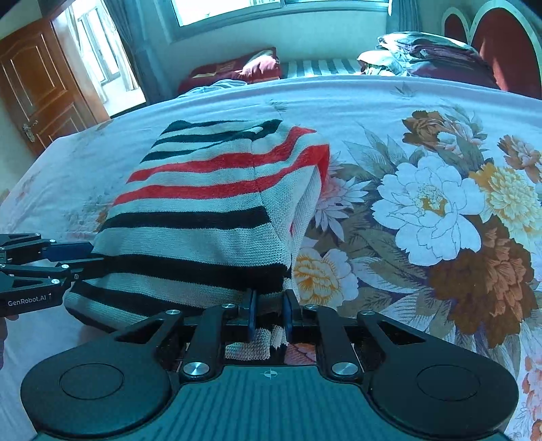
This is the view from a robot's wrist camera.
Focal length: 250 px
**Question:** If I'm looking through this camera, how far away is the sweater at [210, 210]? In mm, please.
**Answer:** 200 mm

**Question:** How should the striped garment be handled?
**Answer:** Grip it gently and keep the folds together so the fabric doesn't snag or stretch.

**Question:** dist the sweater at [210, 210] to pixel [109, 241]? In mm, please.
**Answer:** 109 mm

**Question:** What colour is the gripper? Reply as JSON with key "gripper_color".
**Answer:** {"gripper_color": "black"}

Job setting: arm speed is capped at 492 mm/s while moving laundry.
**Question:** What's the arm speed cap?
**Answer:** 492 mm/s

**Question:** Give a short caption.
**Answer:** Folded striped garment on floral bedding

